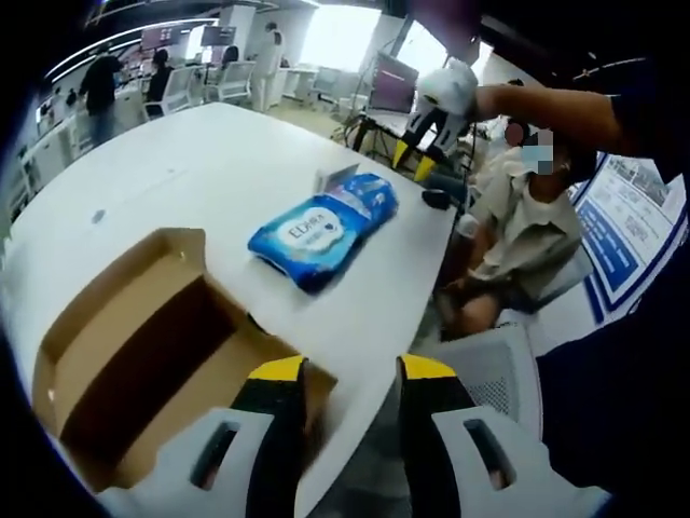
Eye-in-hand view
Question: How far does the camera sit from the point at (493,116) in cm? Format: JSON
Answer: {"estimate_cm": 25.6}

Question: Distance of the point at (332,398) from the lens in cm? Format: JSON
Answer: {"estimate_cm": 22.0}

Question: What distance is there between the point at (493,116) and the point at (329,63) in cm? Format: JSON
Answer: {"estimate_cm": 446.7}

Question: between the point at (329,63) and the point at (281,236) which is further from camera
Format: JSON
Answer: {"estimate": "point at (329,63)"}

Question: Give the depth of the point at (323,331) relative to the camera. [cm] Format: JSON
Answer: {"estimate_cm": 27.3}

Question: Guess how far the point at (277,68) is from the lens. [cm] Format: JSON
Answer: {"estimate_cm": 252.5}

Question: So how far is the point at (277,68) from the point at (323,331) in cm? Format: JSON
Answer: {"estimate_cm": 398.1}

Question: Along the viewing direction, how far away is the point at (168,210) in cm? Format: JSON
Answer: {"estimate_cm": 30.9}

